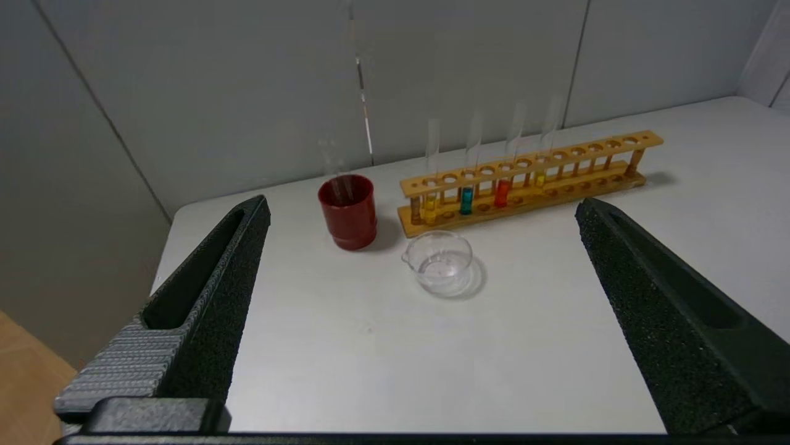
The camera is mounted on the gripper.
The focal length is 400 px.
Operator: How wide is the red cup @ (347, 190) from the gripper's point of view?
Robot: 75 mm
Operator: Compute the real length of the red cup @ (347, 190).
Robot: 111 mm
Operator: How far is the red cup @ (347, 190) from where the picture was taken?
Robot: 602 mm
